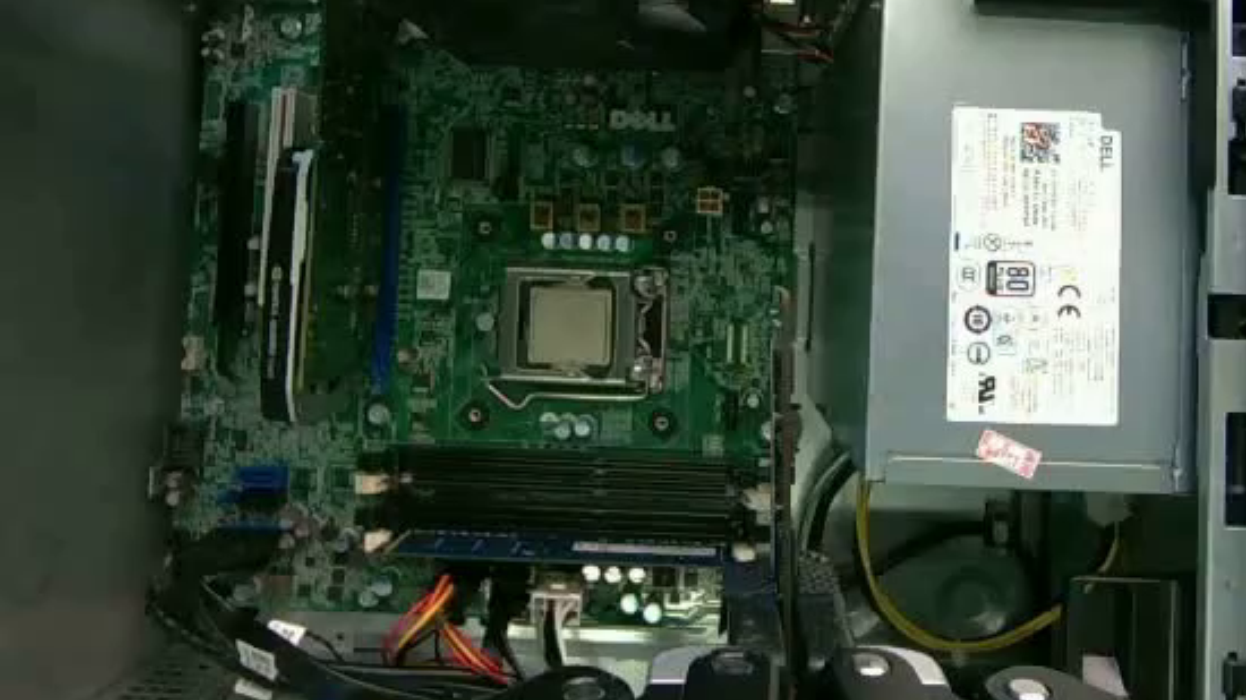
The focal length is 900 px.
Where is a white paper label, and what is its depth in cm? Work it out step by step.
Pixel: (1034, 245)
Edges: (1032, 421), (1037, 111)
Apparent span = sqrt((1037 - 1032)^2 + (421 - 111)^2) = 310 px
True span: about 7.7 cm
Distance = focal length * true span / apparent span = 900 * 7.7 / 310 = 22.4 cm
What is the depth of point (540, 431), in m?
0.359
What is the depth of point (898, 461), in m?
0.219
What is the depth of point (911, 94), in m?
0.224
